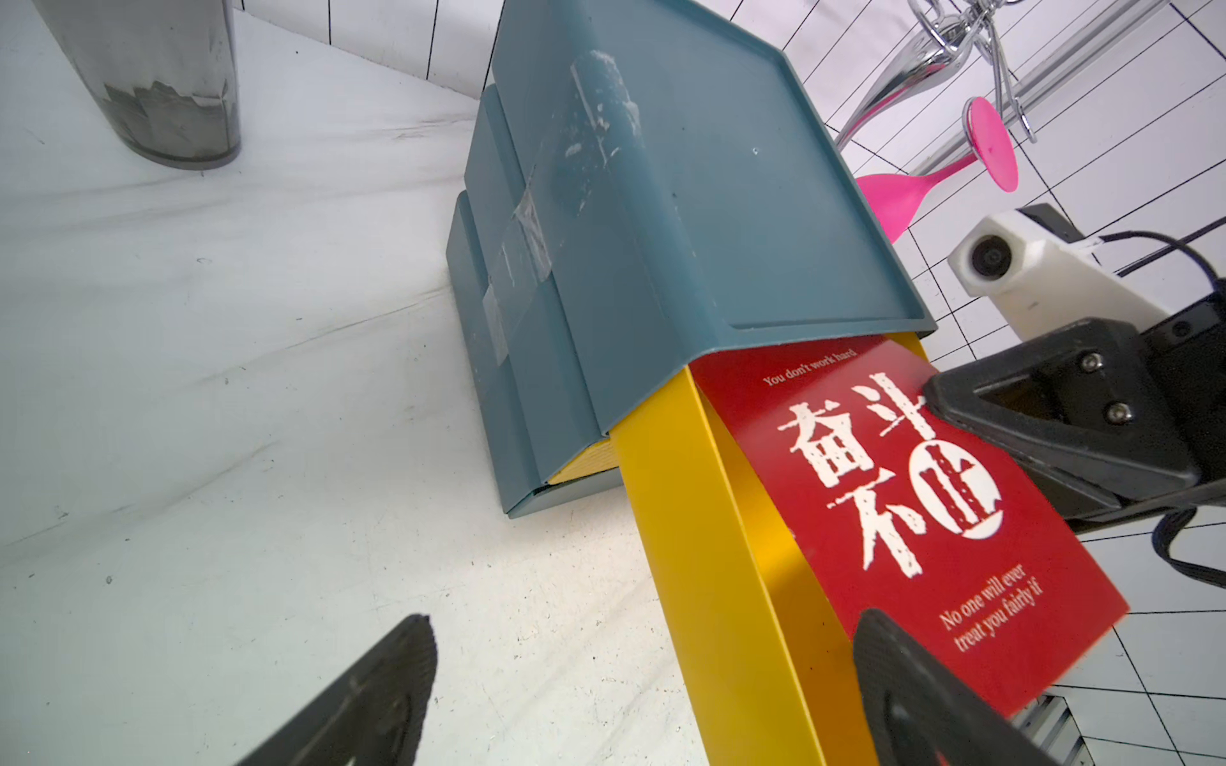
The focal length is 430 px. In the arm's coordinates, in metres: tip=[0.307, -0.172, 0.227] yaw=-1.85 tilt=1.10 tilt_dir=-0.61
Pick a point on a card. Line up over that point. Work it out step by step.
Card: pixel (914, 505)
Spot straight below the gripper: (441, 646)
Error right in the picture ≈ 0.104 m
Error up in the picture ≈ 0.036 m
Picture right, in the arm's axes = (cos(yaw), sin(yaw)) = (cos(-1.85), sin(-1.85)) = (-0.276, -0.961)
Picture up, in the arm's axes = (-sin(yaw), cos(yaw)) = (0.961, -0.276)
Move = error right × picture right + error up × picture up = 0.104 × (-0.276, -0.961) + 0.036 × (0.961, -0.276) = (0.006, -0.110) m
Goal = tip + move = (0.307, -0.172) + (0.006, -0.110) = (0.313, -0.282) m
Length of the move = √(0.006² + (-0.110)²) = 0.110 m
Already lined up (within 0.02 m)? 0.110 ≥ 0.02, so no
